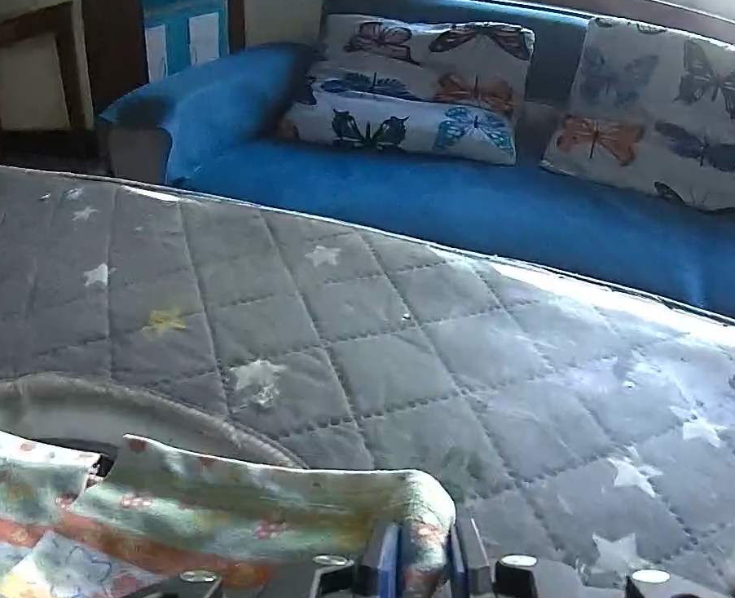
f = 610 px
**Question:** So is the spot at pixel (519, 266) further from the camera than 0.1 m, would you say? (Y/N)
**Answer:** Y

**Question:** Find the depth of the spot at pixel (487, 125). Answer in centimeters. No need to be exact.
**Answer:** Close to 147 cm.

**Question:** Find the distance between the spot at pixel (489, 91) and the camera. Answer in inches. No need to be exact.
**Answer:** I'd estimate 59 in.

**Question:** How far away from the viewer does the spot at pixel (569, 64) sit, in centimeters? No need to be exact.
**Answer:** Around 146 cm.

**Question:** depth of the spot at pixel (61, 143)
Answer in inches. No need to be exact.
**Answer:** Roughly 103 in from the viewpoint.

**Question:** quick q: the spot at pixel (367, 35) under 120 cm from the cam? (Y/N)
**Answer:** N

